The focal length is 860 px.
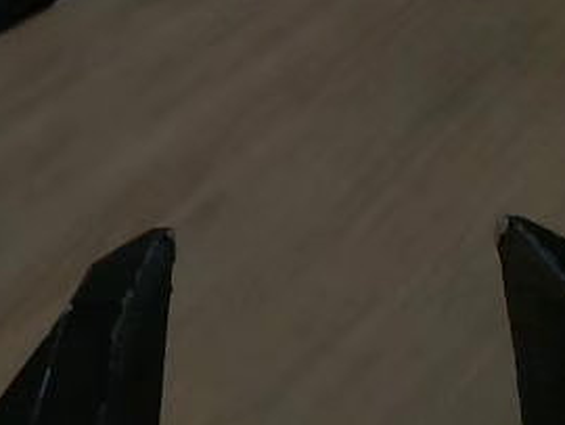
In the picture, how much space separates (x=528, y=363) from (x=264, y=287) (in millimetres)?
184

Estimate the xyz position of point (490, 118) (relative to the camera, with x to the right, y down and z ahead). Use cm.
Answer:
(8.1, -3.7, 32.8)

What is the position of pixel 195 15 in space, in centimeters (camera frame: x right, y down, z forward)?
(-4.9, -11.1, 47.3)

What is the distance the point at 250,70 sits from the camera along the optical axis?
1.331ft

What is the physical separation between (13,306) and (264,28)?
206 mm

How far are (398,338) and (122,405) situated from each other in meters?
0.178

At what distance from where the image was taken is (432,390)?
0.770 feet

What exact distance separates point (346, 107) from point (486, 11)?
0.094m

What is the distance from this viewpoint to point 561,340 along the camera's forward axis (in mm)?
90

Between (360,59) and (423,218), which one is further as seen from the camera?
(360,59)

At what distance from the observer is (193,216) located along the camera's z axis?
1.057ft

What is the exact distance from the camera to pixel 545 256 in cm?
9.5

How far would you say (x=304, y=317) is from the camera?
266 millimetres

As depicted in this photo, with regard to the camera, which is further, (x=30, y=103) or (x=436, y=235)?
(x=30, y=103)

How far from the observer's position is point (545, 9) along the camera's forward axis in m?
0.387

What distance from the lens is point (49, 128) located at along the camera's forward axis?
1.322ft

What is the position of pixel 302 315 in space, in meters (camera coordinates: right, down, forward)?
(0.006, 0.031, 0.267)

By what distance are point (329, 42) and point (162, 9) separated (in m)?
0.128

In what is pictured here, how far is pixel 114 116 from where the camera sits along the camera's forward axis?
1.308 ft

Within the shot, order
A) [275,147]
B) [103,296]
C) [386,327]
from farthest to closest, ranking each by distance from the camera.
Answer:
[275,147], [386,327], [103,296]

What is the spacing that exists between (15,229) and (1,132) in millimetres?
87

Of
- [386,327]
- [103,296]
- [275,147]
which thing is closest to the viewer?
[103,296]
